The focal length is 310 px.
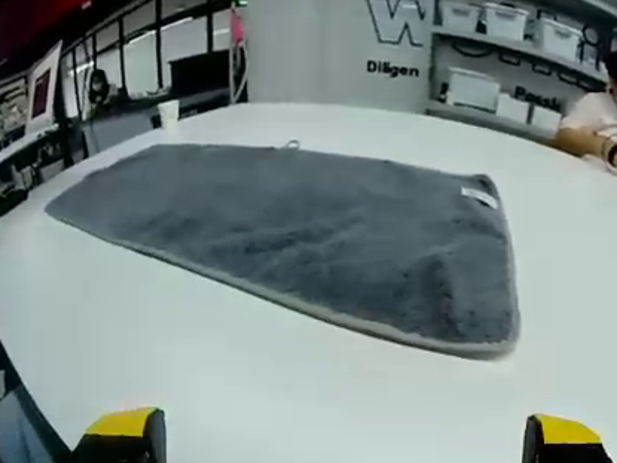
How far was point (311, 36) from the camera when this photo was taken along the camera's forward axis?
8.014 ft

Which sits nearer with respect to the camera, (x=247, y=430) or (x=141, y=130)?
(x=247, y=430)

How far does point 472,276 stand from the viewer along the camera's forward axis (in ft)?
0.739

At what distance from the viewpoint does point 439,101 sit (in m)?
2.070

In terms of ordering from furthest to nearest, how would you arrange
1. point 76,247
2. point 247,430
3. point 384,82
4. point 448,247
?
point 384,82, point 76,247, point 448,247, point 247,430

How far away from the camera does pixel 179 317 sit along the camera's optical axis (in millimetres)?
207

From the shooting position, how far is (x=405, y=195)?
36.1 cm

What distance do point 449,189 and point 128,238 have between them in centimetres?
39.1

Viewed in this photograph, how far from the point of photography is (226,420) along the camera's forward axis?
0.456 feet

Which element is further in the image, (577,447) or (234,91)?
(234,91)

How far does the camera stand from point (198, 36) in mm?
3364

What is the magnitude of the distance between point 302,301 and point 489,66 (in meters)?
2.757

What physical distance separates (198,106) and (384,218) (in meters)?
2.703

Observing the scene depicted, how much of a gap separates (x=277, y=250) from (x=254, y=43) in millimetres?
2954

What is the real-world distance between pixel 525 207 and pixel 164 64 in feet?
15.613

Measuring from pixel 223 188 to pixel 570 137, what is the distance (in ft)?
4.237

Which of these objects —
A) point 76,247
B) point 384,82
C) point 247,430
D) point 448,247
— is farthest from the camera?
point 384,82

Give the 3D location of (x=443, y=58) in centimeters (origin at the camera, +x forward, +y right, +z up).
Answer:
(217.7, 107.8, 149.6)

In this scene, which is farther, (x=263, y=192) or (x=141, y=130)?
(x=141, y=130)

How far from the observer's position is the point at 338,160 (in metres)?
0.480

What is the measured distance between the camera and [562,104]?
6.043 feet

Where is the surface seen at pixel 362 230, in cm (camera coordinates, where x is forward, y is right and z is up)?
(28.9, 5.0, 0.2)

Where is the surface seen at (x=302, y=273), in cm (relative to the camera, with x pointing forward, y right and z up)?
(23.7, -0.5, -3.2)
